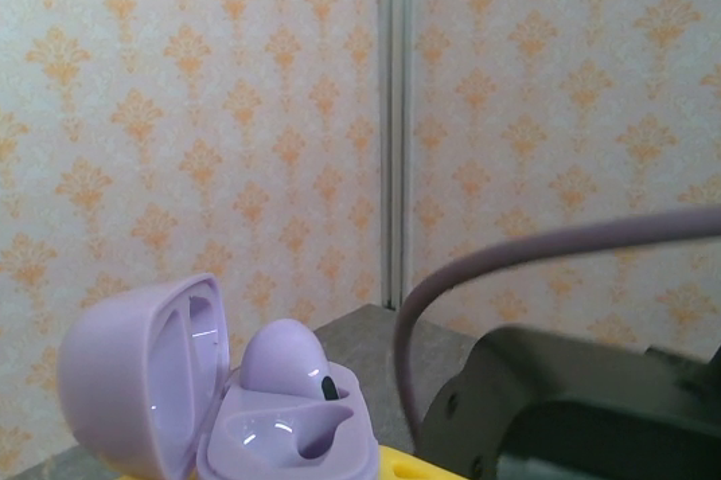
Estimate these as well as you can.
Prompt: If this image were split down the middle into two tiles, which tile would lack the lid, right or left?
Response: right

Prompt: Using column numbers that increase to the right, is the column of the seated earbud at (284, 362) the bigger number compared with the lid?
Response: yes

